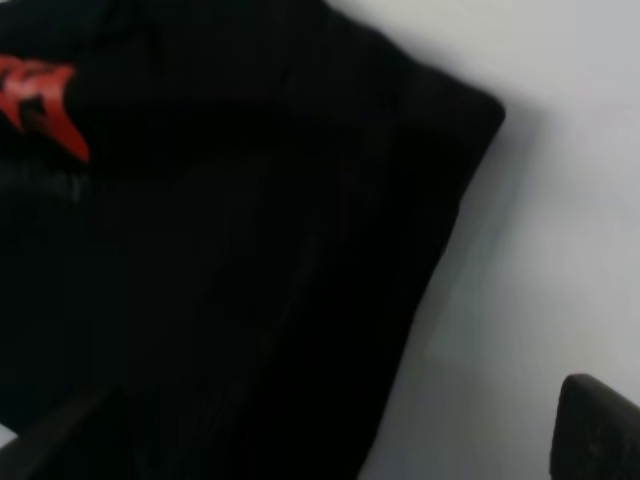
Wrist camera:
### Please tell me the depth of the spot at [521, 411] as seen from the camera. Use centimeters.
I'd say 17.2 cm.

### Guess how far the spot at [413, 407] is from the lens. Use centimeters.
It's roughly 18.5 cm from the lens.

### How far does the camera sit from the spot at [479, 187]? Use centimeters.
It's about 18.5 cm away.

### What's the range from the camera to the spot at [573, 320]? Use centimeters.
About 17.0 cm.

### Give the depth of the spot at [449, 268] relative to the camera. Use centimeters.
Depth: 18.6 cm.

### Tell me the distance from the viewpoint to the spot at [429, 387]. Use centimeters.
The camera is 18.4 cm from the spot at [429, 387].

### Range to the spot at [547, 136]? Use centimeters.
About 18.0 cm from the camera.

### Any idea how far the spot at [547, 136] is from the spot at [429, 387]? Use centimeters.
My estimate is 8.2 cm.

